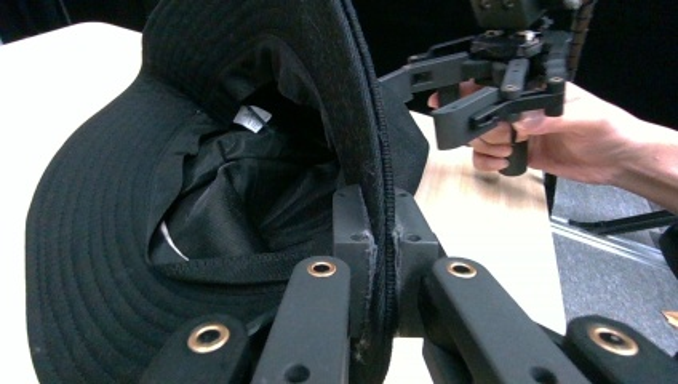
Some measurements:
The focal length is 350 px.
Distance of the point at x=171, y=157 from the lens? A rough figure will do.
260 mm.

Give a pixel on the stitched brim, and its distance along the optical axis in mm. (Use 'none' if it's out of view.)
x=376, y=151, 86 mm

